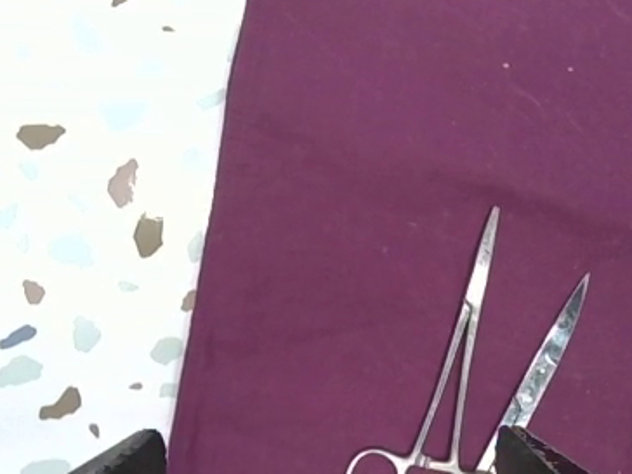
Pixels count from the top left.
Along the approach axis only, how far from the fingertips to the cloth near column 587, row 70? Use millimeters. I'd say 198 millimeters.
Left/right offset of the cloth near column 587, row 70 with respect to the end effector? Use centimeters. 10.5 centimeters right, roughly.
